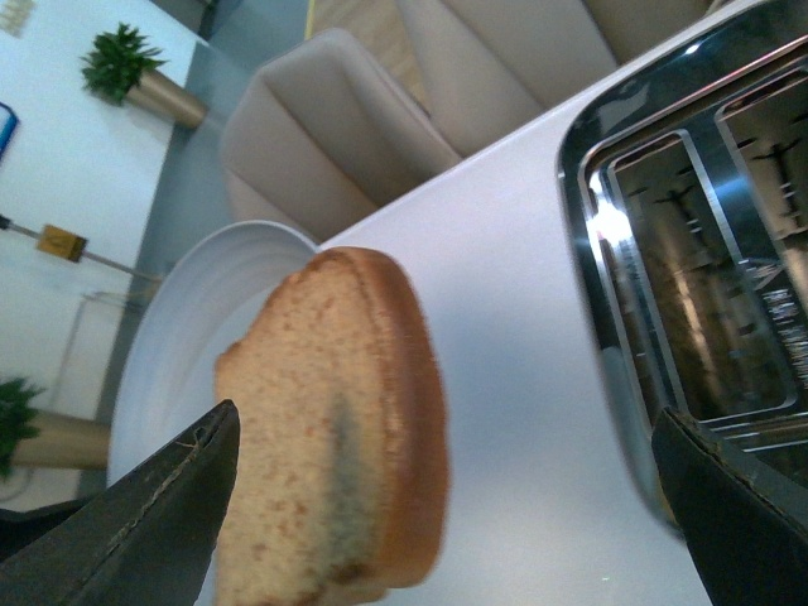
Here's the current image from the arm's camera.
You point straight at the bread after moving 3 centimeters left and 3 centimeters down.
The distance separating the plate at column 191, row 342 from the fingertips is 24 centimeters.
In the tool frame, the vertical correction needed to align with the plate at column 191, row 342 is 10 centimeters down.
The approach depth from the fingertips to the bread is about 3 centimeters.
